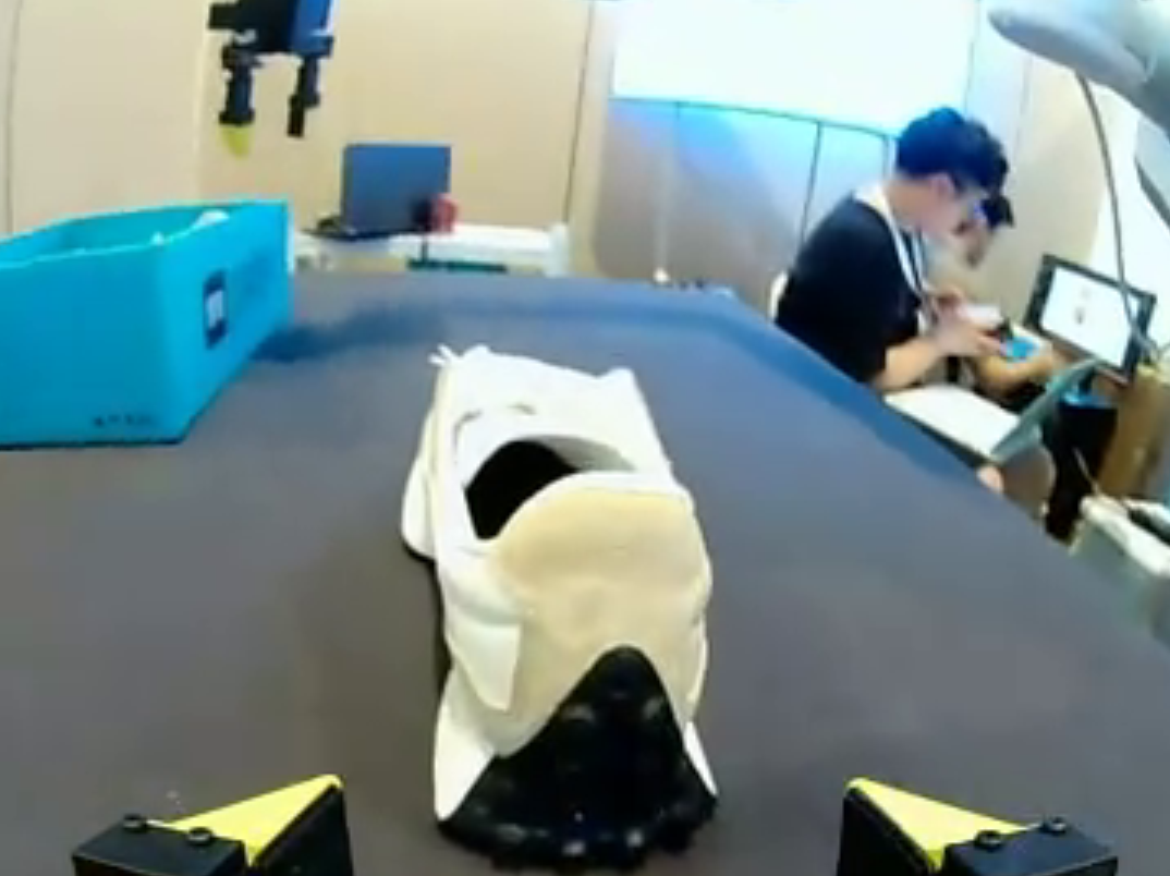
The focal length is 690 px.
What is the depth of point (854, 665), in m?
0.306
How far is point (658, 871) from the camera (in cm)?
20.3
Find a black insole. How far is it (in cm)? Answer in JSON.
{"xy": [518, 472], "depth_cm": 24.0}
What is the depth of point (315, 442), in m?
0.439
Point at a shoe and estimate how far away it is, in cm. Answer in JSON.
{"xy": [553, 527], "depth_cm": 16.3}
